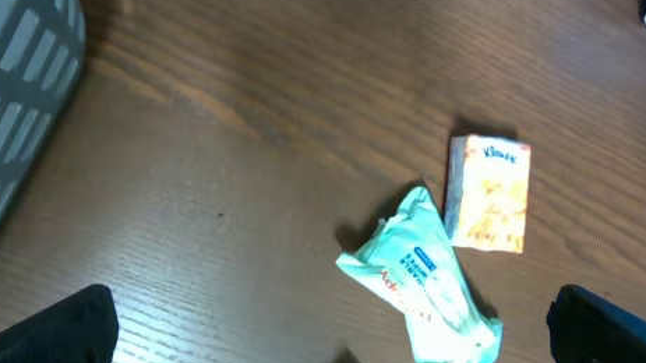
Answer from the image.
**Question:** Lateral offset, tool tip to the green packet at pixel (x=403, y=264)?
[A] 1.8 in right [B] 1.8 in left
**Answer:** A

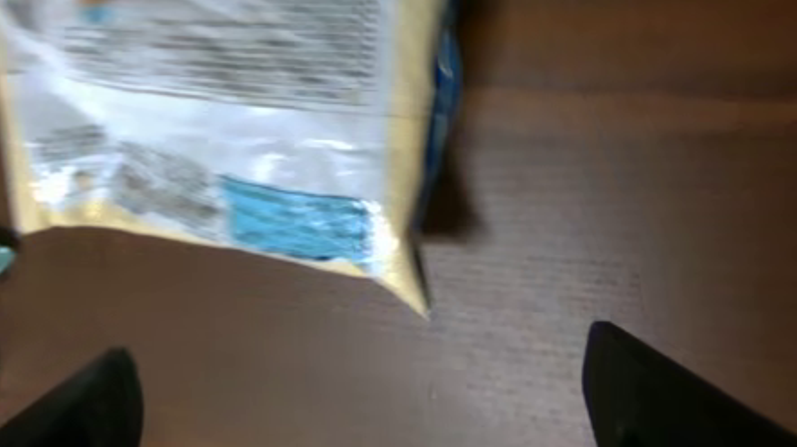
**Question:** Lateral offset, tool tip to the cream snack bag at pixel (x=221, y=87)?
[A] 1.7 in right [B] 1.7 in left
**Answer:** B

